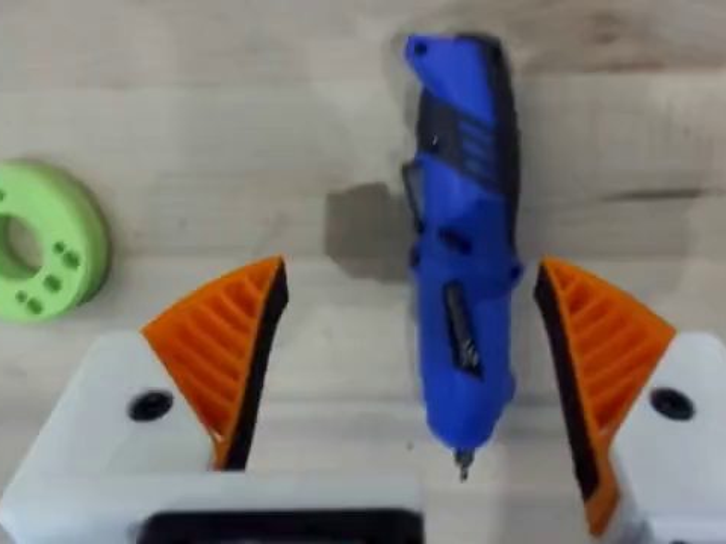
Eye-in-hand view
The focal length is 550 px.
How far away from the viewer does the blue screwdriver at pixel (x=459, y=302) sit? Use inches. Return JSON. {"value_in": 10.1}
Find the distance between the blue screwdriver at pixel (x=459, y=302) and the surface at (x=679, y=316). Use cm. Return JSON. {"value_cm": 12.7}
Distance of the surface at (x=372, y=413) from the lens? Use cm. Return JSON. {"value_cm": 33.0}
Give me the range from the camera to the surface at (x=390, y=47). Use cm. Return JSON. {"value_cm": 27.0}
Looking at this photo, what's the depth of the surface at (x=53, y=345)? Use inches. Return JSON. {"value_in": 13.8}
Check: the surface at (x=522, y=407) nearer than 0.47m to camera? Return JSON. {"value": true}
